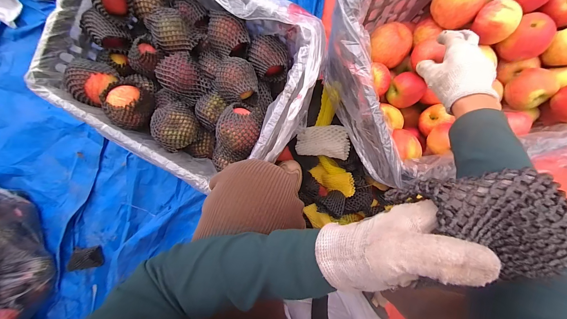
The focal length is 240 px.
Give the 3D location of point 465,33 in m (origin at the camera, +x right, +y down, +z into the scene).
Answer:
(0.282, -0.194, 0.375)

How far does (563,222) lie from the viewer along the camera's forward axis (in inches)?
6.05

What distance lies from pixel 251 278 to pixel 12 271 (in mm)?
1045

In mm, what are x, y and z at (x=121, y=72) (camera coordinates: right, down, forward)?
(-371, -199, 557)

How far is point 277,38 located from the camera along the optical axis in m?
0.502

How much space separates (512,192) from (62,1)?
718mm

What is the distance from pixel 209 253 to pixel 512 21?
56.9 centimetres

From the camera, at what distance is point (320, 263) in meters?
0.194

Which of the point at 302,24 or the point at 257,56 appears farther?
the point at 257,56

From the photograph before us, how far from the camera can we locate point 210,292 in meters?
0.239

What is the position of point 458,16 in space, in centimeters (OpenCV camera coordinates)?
(30.4, -24.9, 42.4)

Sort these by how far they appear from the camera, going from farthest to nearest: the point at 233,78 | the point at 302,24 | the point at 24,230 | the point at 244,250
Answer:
the point at 24,230 > the point at 233,78 > the point at 302,24 > the point at 244,250

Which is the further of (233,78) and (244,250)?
(233,78)

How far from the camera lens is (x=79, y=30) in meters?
0.513

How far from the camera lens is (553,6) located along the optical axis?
419mm

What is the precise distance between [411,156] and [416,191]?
307 millimetres

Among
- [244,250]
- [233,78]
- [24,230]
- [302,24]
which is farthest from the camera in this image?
[24,230]

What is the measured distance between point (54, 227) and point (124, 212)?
0.925 ft

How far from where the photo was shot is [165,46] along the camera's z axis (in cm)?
49.6

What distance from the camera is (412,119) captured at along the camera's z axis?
553 millimetres

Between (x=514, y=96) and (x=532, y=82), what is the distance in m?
0.031

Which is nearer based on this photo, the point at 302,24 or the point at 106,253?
the point at 302,24

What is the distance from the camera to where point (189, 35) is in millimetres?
492
